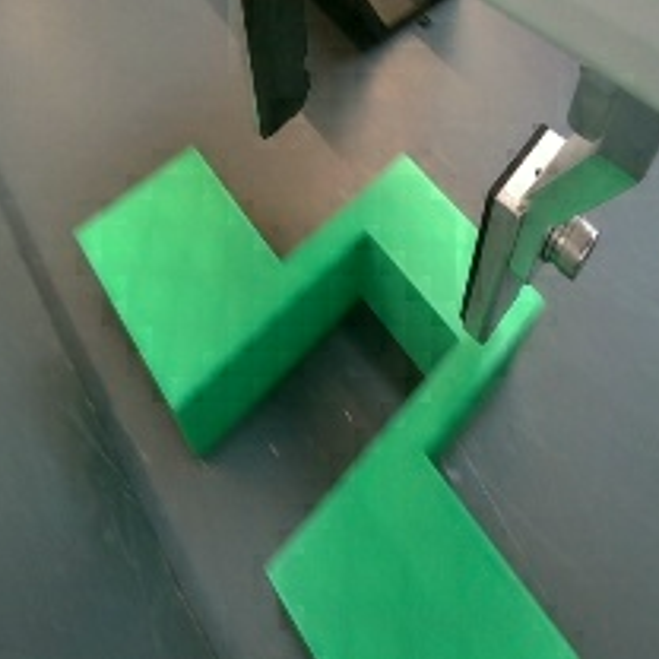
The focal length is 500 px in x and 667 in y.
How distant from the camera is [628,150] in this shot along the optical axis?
87mm

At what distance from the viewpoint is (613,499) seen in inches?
6.17

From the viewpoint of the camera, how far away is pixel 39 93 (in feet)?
0.751

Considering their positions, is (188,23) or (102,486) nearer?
(102,486)

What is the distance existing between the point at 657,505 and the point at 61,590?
174 millimetres

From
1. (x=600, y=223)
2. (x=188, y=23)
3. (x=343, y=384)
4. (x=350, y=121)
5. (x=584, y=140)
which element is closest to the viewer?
(x=584, y=140)

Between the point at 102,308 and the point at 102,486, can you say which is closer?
the point at 102,486

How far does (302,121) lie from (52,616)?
16.7 centimetres

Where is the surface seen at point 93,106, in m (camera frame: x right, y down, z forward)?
(-0.108, -0.077, 0.225)

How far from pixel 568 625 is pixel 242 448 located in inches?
4.18

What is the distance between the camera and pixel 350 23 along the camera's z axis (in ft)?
0.817

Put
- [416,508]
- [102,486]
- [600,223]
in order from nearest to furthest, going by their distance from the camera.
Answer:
[416,508] < [102,486] < [600,223]

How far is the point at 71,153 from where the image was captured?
8.43 inches

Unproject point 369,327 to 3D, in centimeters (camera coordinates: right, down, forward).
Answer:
(1.5, -0.1, 18.1)

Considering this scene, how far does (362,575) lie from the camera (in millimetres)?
120

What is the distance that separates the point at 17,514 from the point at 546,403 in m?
0.161

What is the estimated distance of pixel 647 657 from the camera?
5.50 inches

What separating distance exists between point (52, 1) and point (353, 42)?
0.159 metres

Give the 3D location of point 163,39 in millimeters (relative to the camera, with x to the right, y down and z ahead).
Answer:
(-83, -109, 244)

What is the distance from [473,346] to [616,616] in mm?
73

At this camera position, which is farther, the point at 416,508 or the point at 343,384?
the point at 343,384

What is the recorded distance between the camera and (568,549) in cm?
15.1

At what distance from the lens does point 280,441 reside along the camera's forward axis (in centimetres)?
16.5
